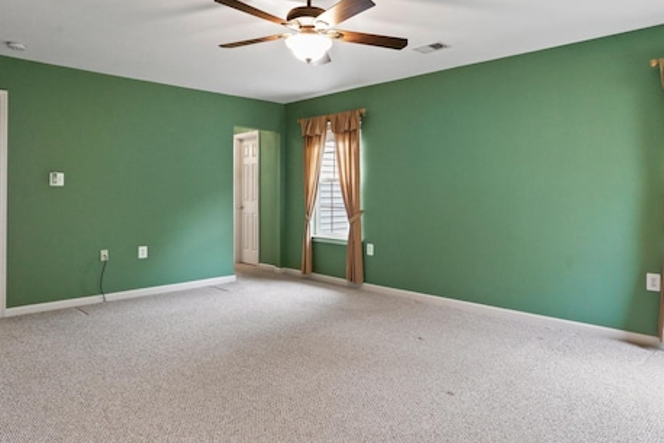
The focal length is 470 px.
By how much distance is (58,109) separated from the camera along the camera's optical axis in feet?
15.7

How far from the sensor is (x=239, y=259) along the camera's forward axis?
25.3ft

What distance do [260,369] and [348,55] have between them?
112 inches

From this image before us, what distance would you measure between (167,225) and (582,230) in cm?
440

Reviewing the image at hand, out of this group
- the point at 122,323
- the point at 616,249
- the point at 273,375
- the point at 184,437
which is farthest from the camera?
the point at 122,323

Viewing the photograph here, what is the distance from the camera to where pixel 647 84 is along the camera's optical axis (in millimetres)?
3371

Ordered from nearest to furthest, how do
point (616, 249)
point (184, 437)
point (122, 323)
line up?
point (184, 437)
point (616, 249)
point (122, 323)

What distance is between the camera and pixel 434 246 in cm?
489

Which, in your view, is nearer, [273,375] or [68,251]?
[273,375]

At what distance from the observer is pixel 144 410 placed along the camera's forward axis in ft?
8.55

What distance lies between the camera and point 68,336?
3.95 m

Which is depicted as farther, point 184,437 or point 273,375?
point 273,375

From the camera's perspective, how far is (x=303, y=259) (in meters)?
6.33

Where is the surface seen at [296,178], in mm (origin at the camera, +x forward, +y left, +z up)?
(6519, 480, 605)

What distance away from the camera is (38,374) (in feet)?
10.3

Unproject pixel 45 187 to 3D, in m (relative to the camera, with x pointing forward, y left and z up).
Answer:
(4.77, 2.79, 0.34)

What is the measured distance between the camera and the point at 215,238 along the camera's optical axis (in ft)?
19.7

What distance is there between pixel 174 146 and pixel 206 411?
3.76m

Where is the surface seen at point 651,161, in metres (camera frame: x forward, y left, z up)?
(3.37, -2.44, 0.46)

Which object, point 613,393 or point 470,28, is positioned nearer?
point 613,393

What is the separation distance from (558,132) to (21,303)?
5.19 meters

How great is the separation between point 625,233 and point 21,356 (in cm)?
457

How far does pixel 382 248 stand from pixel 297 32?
302 centimetres
